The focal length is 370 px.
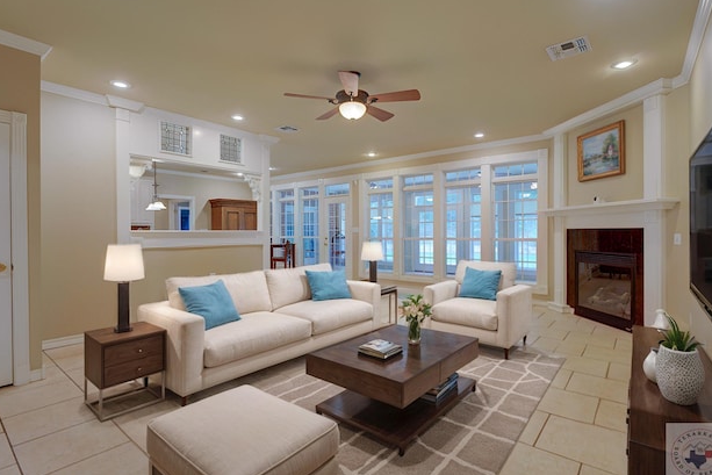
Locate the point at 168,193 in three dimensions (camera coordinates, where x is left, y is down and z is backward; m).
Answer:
(2.88, -0.68, -5.75)

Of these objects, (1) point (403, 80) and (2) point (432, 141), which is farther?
(2) point (432, 141)

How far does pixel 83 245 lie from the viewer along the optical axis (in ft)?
13.3

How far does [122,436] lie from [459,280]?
11.7 ft

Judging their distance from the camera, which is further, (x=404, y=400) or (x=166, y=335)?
(x=166, y=335)

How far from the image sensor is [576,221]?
17.0 feet

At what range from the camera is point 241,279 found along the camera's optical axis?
3.67 m

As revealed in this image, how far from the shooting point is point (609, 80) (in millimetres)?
3732

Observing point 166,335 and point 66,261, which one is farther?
point 66,261

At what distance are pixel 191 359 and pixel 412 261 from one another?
216 inches

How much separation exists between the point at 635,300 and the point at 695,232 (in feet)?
8.24

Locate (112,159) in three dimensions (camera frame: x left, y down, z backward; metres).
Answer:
(2.75, -0.88, -4.22)

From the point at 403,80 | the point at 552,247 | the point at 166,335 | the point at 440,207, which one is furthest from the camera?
the point at 440,207

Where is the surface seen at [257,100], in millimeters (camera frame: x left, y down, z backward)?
(1127, -1568, -4252)

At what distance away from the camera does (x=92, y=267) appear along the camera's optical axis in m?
4.11

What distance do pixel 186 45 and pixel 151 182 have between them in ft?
9.71

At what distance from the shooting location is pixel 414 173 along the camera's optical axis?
7293mm

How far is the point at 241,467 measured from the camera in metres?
1.31

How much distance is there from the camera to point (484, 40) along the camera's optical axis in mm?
2936

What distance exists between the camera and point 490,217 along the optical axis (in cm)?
632

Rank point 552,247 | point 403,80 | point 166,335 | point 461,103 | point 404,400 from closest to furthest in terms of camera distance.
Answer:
point 404,400, point 166,335, point 403,80, point 461,103, point 552,247

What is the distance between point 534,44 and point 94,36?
3497mm

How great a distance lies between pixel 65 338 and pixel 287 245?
509 cm
